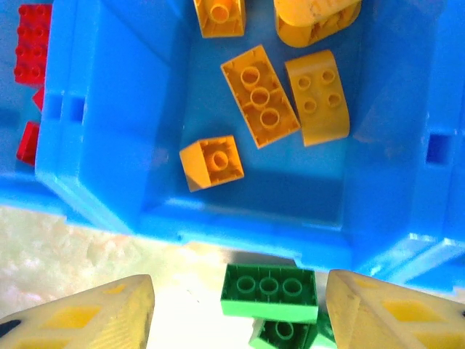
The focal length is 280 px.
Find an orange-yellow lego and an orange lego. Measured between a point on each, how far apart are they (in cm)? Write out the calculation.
Orange-yellow lego: pixel (211, 160), depth ≈ 19.8 cm
Orange lego: pixel (259, 94), depth ≈ 19.6 cm
Difference across the image ≈ 5.7 cm
Depth difference = 19.8 - 19.6 = 0.2 cm
Total distance = √(difference across the image² + depth difference²) = √(5.7² + 0.2²) = 5.7 cm
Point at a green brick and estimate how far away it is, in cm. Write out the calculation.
Position in the image: (277, 294)
Edge pixels: (223, 288), (316, 297)
Apparent span = √((316 - 223)² + (297 - 288)²) = 93 px
Physical span ≈ 6.3 cm
Depth = focal length · physical span / apparent span = 280 · 6.3 / 93 = 19.0 cm
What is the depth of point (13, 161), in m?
0.248
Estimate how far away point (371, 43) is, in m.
0.184
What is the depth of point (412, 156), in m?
0.105
